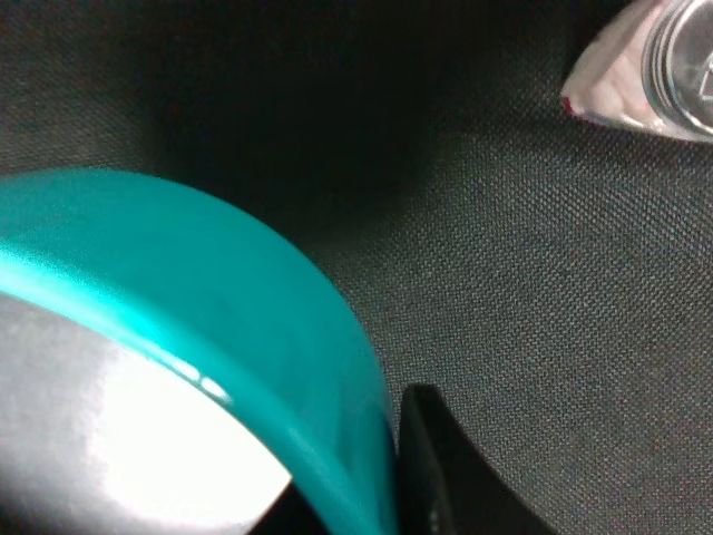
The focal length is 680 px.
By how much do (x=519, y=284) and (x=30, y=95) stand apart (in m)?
0.18

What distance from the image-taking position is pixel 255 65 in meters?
0.22

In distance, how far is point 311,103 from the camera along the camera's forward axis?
22.3cm

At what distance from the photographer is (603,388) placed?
24.1 centimetres

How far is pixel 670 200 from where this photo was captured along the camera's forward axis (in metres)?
0.22

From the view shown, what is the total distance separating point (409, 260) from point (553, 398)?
0.07m

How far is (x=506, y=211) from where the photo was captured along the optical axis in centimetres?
22.7

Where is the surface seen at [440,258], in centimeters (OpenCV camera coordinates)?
(2.9, -0.2, 23.3)

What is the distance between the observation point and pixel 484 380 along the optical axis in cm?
24.4

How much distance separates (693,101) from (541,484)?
0.16m

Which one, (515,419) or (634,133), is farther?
(515,419)

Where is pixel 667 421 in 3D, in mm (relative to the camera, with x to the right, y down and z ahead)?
(110, 56, 242)

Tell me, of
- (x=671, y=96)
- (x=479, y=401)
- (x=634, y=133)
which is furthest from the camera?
(x=479, y=401)

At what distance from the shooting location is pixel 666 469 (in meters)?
0.25

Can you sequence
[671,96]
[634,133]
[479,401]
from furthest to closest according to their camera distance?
[479,401] → [634,133] → [671,96]

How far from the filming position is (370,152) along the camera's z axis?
0.23 metres

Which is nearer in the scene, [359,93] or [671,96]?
[671,96]

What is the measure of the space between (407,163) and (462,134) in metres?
0.02

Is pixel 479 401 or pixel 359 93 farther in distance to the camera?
pixel 479 401

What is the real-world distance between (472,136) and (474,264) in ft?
0.14

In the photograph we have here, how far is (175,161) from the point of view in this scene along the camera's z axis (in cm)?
23.2

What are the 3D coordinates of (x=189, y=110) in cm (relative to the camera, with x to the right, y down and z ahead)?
(-5.5, -5.1, 22.7)

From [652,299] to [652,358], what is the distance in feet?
0.07
